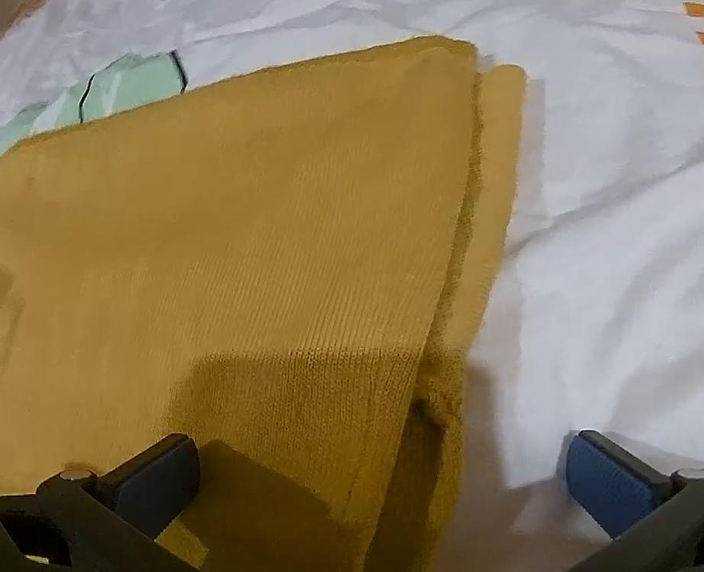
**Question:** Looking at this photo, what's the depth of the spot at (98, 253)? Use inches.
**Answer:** 8.4

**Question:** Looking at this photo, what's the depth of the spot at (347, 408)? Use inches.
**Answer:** 5.3

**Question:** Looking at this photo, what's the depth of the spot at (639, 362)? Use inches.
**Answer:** 5.1

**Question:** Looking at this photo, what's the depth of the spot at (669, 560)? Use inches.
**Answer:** 2.4

